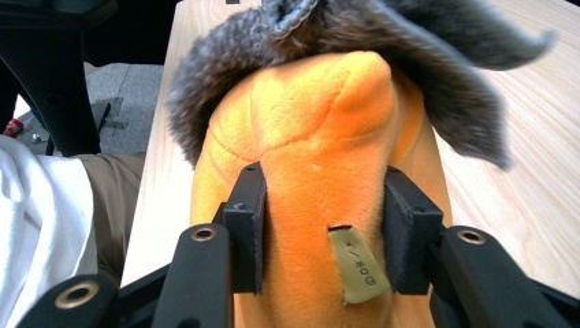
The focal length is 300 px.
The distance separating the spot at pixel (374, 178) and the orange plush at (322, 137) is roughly 0.018 metres.
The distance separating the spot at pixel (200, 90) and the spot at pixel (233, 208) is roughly 0.068 metres.
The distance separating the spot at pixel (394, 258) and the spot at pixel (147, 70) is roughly 1.784 metres.
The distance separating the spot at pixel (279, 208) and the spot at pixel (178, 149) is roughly 0.185 metres.
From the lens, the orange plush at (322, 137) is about 0.080 metres away.
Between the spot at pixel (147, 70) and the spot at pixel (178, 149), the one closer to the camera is the spot at pixel (178, 149).
